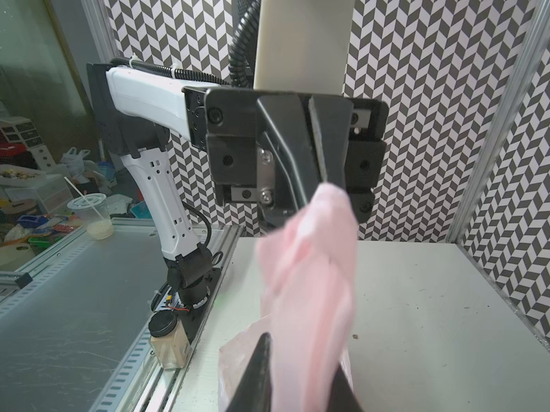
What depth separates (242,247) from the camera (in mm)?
741

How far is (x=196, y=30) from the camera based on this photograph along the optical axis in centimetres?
59.6

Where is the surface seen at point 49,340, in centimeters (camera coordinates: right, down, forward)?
(-47.4, 26.5, 49.2)

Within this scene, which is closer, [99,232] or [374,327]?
[374,327]

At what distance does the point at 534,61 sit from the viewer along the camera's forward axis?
523 mm

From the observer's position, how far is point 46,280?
641mm

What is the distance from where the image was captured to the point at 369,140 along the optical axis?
5.30 inches

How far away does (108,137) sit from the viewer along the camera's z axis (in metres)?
0.37

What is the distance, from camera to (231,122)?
12.0cm

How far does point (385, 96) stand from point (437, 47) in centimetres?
14.1

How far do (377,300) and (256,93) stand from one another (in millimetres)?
567

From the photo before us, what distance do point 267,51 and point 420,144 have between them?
2.194 feet

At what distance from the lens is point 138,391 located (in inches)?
15.74

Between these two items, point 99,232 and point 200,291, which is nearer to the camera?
point 200,291

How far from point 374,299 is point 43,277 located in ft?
2.90

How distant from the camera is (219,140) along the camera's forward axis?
12.8 centimetres

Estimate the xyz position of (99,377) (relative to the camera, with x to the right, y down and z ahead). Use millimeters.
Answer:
(-323, 297, 423)

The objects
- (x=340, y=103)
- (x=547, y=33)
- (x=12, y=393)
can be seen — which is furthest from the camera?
(x=547, y=33)

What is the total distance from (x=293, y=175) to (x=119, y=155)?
15.58 inches

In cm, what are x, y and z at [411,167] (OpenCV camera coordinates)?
(40.3, -10.7, 66.5)

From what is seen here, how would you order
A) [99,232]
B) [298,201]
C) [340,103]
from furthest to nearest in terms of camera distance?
[99,232], [340,103], [298,201]

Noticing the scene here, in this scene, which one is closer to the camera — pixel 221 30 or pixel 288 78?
pixel 288 78

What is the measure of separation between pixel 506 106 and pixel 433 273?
441mm
